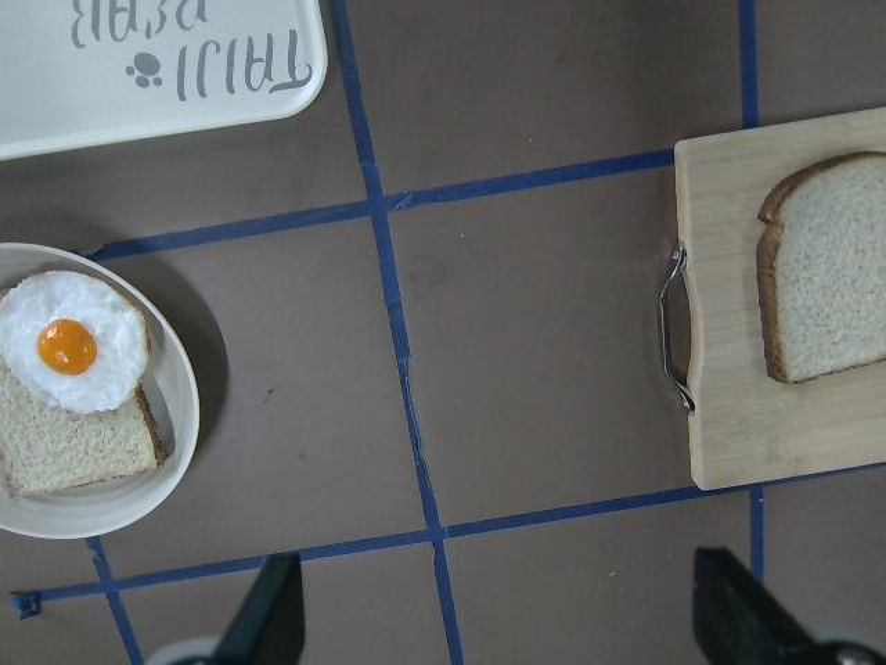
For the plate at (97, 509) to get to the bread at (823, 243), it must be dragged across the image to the right.
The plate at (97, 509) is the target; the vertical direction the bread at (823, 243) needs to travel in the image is down.
